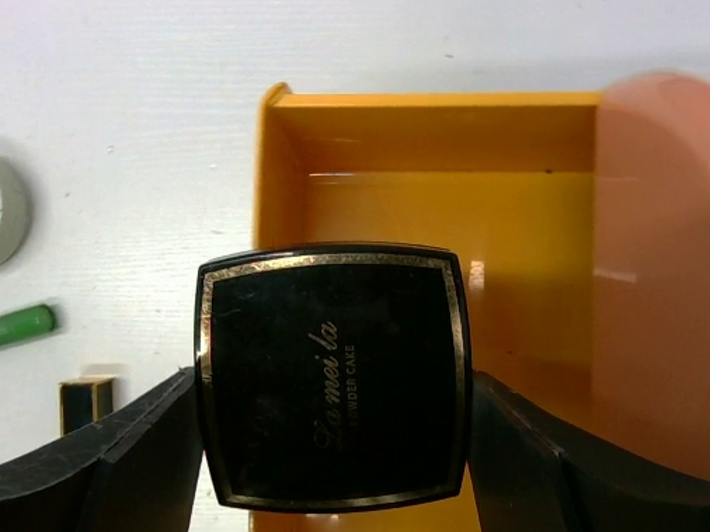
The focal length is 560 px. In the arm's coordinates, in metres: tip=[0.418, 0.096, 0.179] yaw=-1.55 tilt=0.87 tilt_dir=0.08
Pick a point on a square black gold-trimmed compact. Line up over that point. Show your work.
Square black gold-trimmed compact: pixel (333, 361)
Where the gripper would land: (333, 381)
Gap right in the picture: about 0.002 m
Gap up in the picture: about 0.007 m
Picture right, in the arm's axes = (cos(yaw), sin(yaw)) = (cos(-1.55), sin(-1.55)) = (0.021, -1.000)
Picture up, in the arm's axes = (-sin(yaw), cos(yaw)) = (1.000, 0.021)
Move = gap right * picture right + gap up * picture up = 0.002 * (0.021, -1.000) + 0.007 * (1.000, 0.021) = (0.007, -0.002) m
Goal = tip + move = (0.418, 0.096) + (0.007, -0.002) = (0.425, 0.094) m
Length of the move = sqrt(0.007^2 + (-0.002)^2) = 0.007 m
Lined up already (within 0.02 m)? 0.007 < 0.02, so yes
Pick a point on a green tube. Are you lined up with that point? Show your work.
Green tube: pixel (11, 327)
Where the gripper would land: (333, 381)
Gap right in the picture: about -0.206 m
Gap up in the picture: about 0.009 m
Picture right, in the arm's axes = (cos(yaw), sin(yaw)) = (cos(-1.55), sin(-1.55)) = (0.021, -1.000)
Picture up, in the arm's axes = (-sin(yaw), cos(yaw)) = (1.000, 0.021)
Move = gap right * picture right + gap up * picture up = -0.206 * (0.021, -1.000) + 0.009 * (1.000, 0.021) = (0.005, 0.206) m
Goal = tip + move = (0.418, 0.096) + (0.005, 0.206) = (0.423, 0.302) m
Length of the move = sqrt(0.005^2 + 0.206^2) = 0.206 m
Lined up (within 0.02 m)? 0.206 >= 0.02, so no
